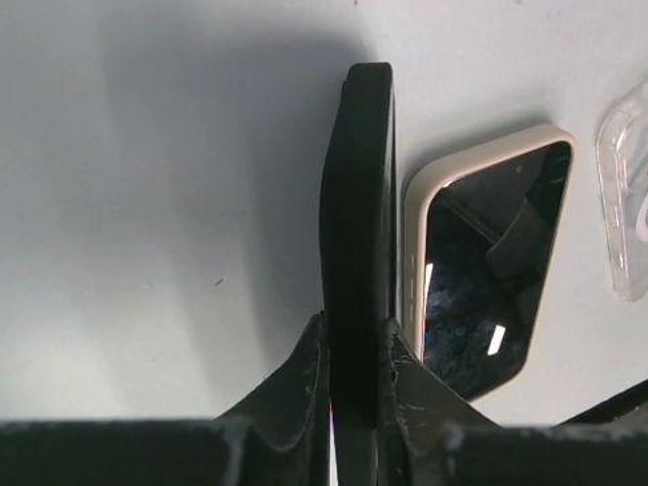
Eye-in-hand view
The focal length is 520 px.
Which is the closer of the two, the spot at pixel <588, 470> or the black phone-sized case at pixel <358, 209>?
(a) the spot at pixel <588, 470>
(b) the black phone-sized case at pixel <358, 209>
(a) the spot at pixel <588, 470>
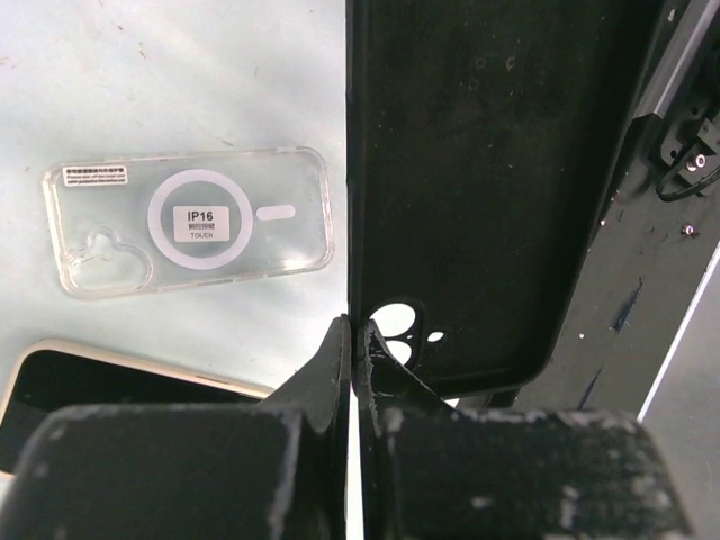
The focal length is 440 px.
Which is the closer of the two, the spot at pixel <239, 513> or the spot at pixel <546, 53>?
(a) the spot at pixel <546, 53>
(b) the spot at pixel <239, 513>
(b) the spot at pixel <239, 513>
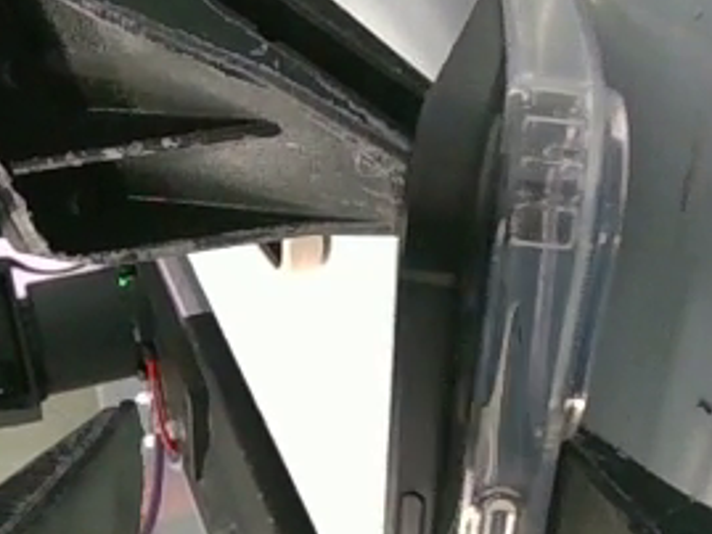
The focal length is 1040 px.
Which is the closer of the two, the spot at pixel <287, 508> or the black phone at pixel <416, 429>?
(a) the spot at pixel <287, 508>
(b) the black phone at pixel <416, 429>
(b) the black phone at pixel <416, 429>
